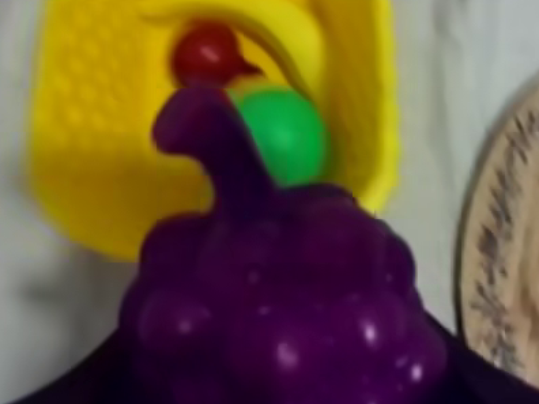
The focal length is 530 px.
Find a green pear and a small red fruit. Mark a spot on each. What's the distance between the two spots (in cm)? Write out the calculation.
Green pear: pixel (286, 132), depth ≈ 32.3 cm
Small red fruit: pixel (208, 49), depth ≈ 35.5 cm
Gap across the image ≈ 8.0 cm
Depth gap = 35.5 - 32.3 = 3.2 cm
Total distance = √(gap across the image² + depth gap²) = √(8.0² + 3.2²) = 8.6 cm
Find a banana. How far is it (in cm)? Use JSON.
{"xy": [266, 15], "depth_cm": 37.2}
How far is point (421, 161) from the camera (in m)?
0.375
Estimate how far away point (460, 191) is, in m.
0.369
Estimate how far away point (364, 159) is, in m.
0.291
